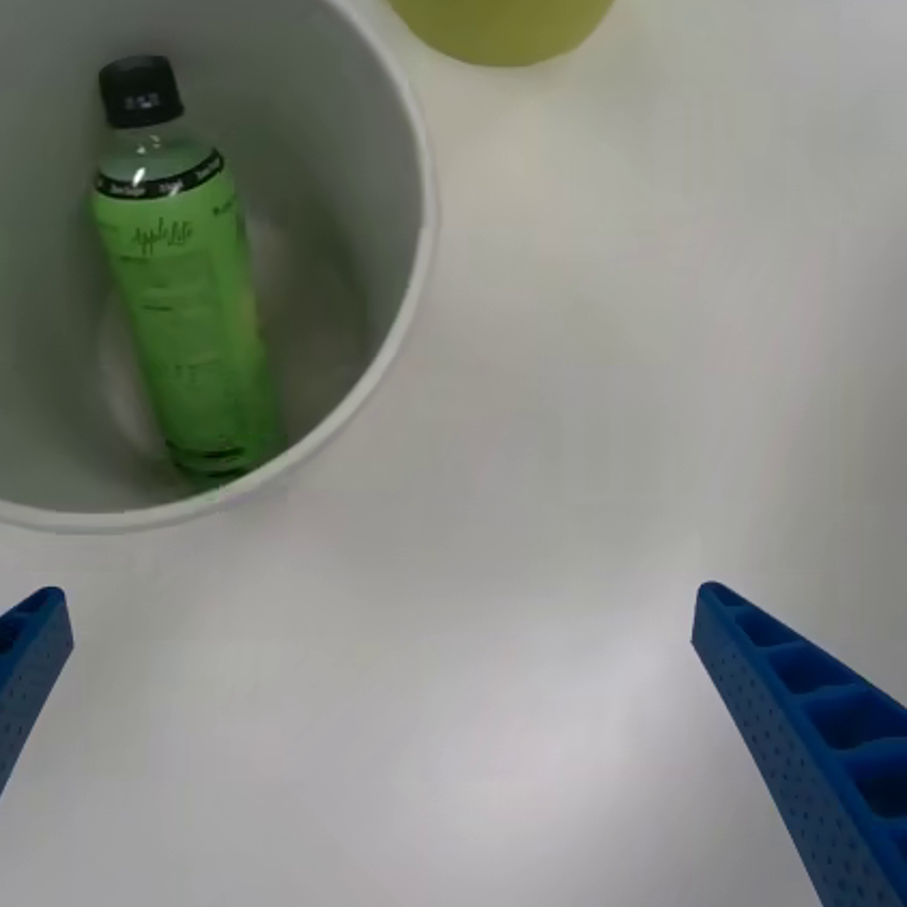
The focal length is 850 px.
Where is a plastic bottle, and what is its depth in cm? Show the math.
Location: (183, 312)
Edges: (117, 286), (247, 250)
Apparent size = √((247 − 117)² + (286 − 250)²) = 135 px
Real size ≈ 5.9 cm
Depth = focal length × real size / apparent size = 850 × 5.9 / 135 = 37.1 cm
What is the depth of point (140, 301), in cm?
36.9
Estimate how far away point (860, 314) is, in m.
0.500
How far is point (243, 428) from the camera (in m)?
0.416
